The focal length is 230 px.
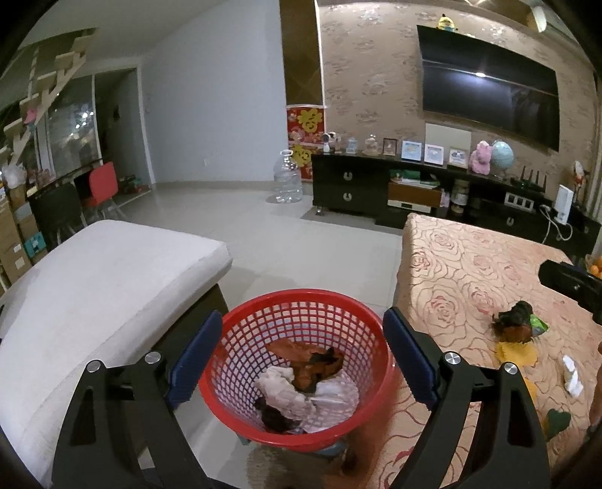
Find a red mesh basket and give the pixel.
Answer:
(241, 339)

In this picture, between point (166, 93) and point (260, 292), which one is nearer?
point (260, 292)

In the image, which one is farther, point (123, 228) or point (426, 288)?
point (123, 228)

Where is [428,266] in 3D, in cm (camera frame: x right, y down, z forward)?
(26.8, 3.3, 43.8)

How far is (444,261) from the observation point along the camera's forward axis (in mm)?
447

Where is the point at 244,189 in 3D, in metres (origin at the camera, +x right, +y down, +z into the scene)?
(-0.593, -0.638, 2.341)

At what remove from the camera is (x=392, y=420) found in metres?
0.20

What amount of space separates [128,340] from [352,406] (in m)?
0.36

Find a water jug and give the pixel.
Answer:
(288, 182)

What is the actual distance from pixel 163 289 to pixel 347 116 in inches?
69.93

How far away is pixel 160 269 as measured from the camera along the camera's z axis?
0.42 meters

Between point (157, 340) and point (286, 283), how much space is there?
725 millimetres

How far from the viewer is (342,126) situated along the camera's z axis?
65.22 inches

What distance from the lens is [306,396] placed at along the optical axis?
270 mm

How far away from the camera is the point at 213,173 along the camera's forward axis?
8.056ft

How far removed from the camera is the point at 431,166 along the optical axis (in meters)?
1.16

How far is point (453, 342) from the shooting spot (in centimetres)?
27.4

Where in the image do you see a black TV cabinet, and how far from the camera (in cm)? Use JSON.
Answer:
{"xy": [376, 188], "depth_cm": 139.0}

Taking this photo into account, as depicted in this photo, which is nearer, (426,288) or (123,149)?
(426,288)

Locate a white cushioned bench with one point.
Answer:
(94, 286)

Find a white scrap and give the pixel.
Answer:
(572, 376)

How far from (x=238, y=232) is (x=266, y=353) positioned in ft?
4.19
